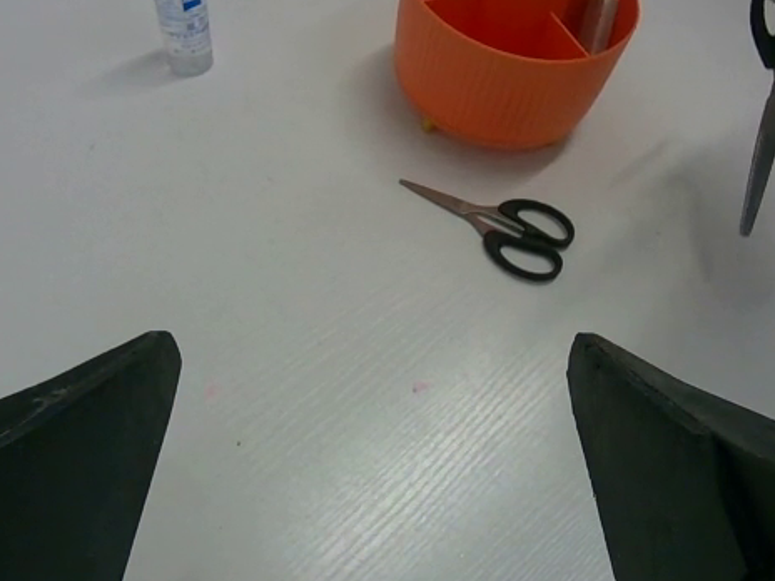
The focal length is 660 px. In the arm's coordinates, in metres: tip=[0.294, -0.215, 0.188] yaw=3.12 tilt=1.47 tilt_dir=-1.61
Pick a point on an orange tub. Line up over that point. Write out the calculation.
Orange tub: at (493, 65)
Spot straight below the gripper: (334, 531)
Error right in the image ≈ 0.075 m
Error up in the image ≈ 0.234 m
Image right, in the arm's axes = (cos(yaw), sin(yaw)) = (cos(3.12), sin(3.12)) = (-1.000, 0.022)
Image up, in the arm's axes = (-sin(yaw), cos(yaw)) = (-0.022, -1.000)
Move = error right * image right + error up * image up = 0.075 * (-1.000, 0.022) + 0.234 * (-0.022, -1.000) = (-0.080, -0.232) m
Target = tip + move = (0.294, -0.215) + (-0.080, -0.232) = (0.214, -0.447) m
Distance to move = sqrt((-0.080)^2 + (-0.232)^2) = 0.245 m
Lined up before moving (within 0.02 m)? 0.245 >= 0.02, so no
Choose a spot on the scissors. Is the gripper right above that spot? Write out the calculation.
Scissors: at (496, 222)
Spot straight below the gripper: (334, 531)
Error right in the image ≈ 0.094 m
Error up in the image ≈ 0.188 m
Image right, in the arm's axes = (cos(yaw), sin(yaw)) = (cos(3.12), sin(3.12)) = (-1.000, 0.022)
Image up, in the arm's axes = (-sin(yaw), cos(yaw)) = (-0.022, -1.000)
Move = error right * image right + error up * image up = 0.094 * (-1.000, 0.022) + 0.188 * (-0.022, -1.000) = (-0.098, -0.186) m
Target = tip + move = (0.294, -0.215) + (-0.098, -0.186) = (0.196, -0.401) m
Distance to move = sqrt((-0.098)^2 + (-0.186)^2) = 0.210 m
Lined up (within 0.02 m)? 0.210 >= 0.02, so no
